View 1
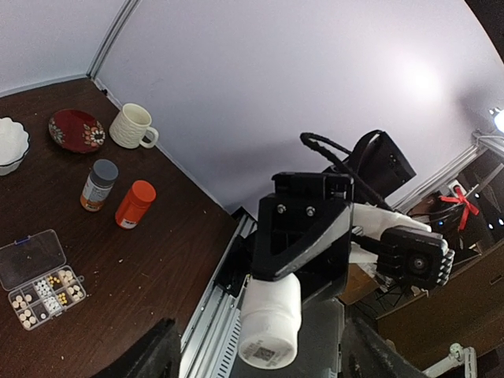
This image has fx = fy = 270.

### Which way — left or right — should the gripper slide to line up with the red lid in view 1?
left

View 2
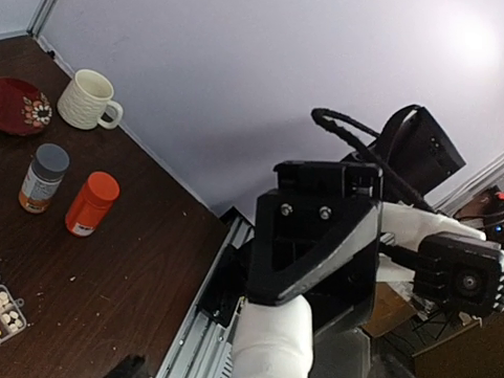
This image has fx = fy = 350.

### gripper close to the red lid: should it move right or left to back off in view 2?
right

